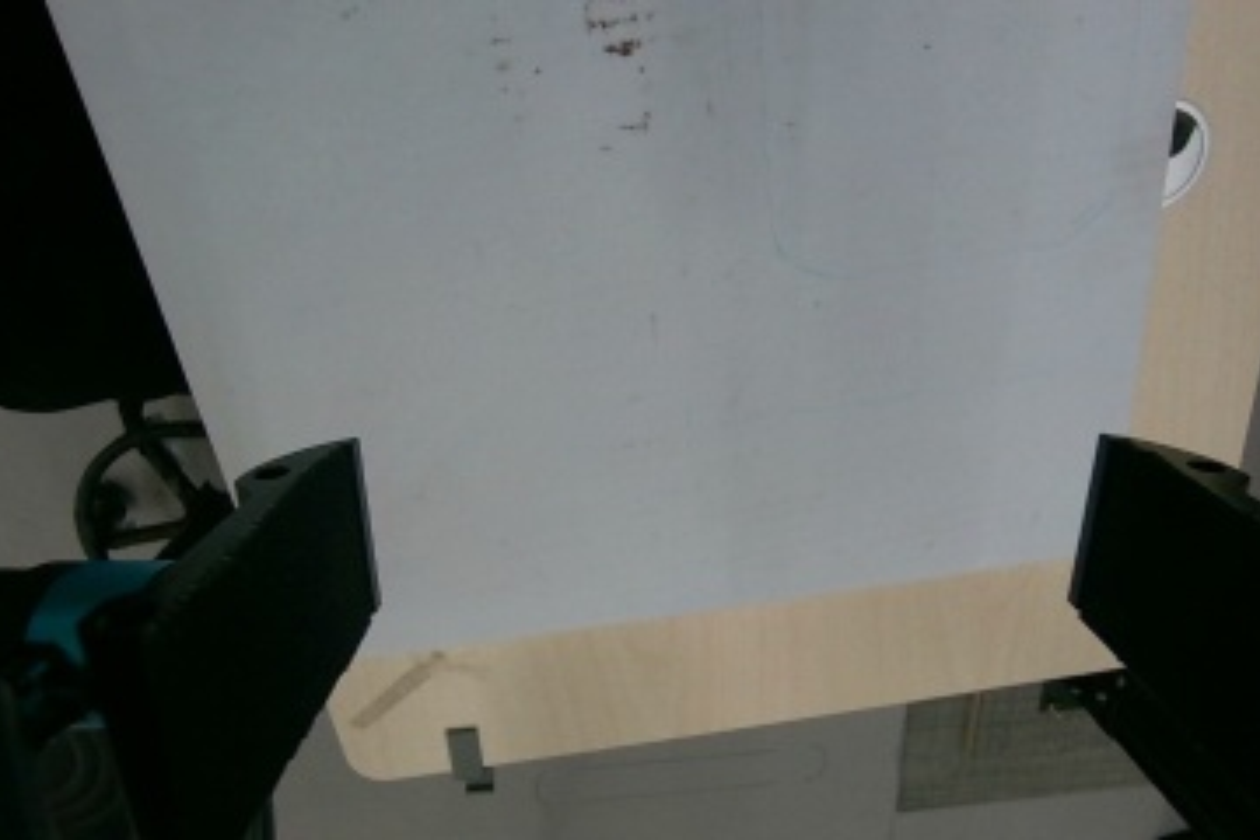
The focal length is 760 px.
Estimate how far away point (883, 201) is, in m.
0.38
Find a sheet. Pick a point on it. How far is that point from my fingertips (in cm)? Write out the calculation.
Where the fingertips would meet: at (699, 463), depth ≈ 11.2 cm
Sheet: at (687, 316), depth ≈ 39.1 cm
Forward = object depth - fingertip depth = 39.1 - 11.2 = 27.9 cm
Right of the fingertips ≈ 1.6 cm
Down from the fingertips ≈ -5.9 cm
Distance = √(forward² + right² + down²) = √(27.9² + 1.6² + (-5.9)²) = 28.6 cm
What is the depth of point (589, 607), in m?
0.46
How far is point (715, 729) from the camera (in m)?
0.52
